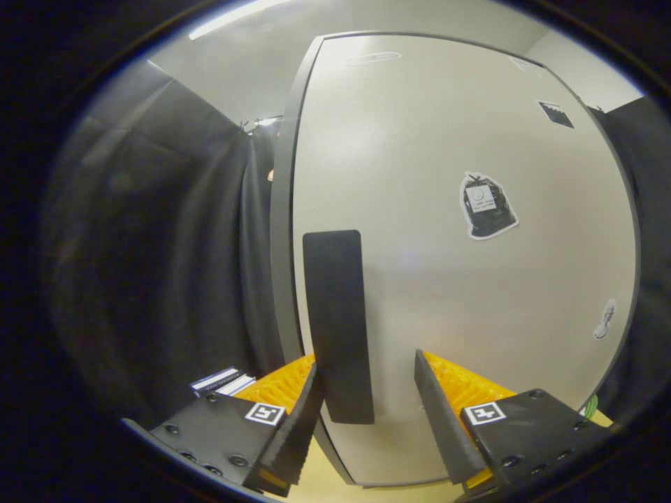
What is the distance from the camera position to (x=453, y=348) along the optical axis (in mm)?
121

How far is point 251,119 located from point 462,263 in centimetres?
119.2

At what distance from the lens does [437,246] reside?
0.13m

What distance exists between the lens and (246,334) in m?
0.73

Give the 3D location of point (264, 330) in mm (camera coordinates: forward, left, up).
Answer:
(726, 256, -303)

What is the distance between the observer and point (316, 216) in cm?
14.3

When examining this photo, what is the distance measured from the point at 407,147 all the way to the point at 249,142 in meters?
1.00

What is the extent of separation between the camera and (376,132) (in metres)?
0.14

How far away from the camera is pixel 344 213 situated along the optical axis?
0.459ft

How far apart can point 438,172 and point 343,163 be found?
0.205 feet

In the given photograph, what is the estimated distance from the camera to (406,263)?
131 millimetres

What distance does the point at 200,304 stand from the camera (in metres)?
0.62

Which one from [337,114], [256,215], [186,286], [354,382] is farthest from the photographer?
[256,215]

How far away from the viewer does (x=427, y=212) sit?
0.425 ft

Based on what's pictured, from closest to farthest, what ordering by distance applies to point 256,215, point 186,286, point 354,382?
point 354,382
point 186,286
point 256,215

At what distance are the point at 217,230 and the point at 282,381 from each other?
0.76m

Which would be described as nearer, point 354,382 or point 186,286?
point 354,382

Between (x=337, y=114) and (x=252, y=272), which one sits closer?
(x=337, y=114)

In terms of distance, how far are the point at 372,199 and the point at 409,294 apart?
0.07 m

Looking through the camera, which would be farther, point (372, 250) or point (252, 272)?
point (252, 272)

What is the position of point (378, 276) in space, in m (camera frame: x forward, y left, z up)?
(0.134, -0.025, -0.017)

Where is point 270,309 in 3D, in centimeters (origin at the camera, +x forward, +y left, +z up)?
(74.0, 22.7, -21.9)

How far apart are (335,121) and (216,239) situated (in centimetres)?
70.8
